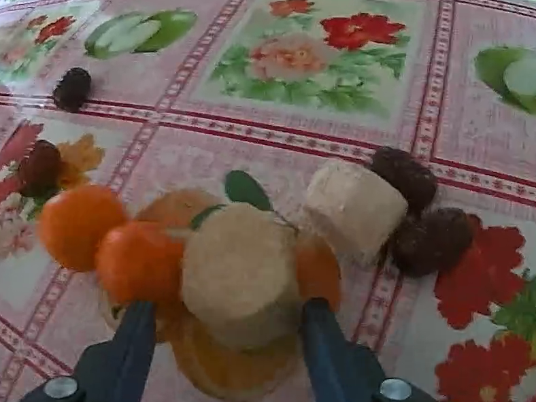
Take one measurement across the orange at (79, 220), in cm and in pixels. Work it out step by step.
Physical size ≈ 3.1 cm
Edges: (54, 259), (103, 186)
Size in pixels = √((103 - 54)² + (259 - 186)²) = 88 px
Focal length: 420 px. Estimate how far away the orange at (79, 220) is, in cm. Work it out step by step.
Distance from the camera = focal length × physical size / size in pixels = 420 × 3.1 / 88 = 14.8 cm
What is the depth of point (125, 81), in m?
0.222
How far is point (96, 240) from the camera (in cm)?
14.0
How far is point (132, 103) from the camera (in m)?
0.209
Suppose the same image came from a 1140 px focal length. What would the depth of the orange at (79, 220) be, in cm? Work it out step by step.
Distance from the camera = focal length × physical size / size in pixels = 1140 × 3.1 / 88 = 40.2 cm
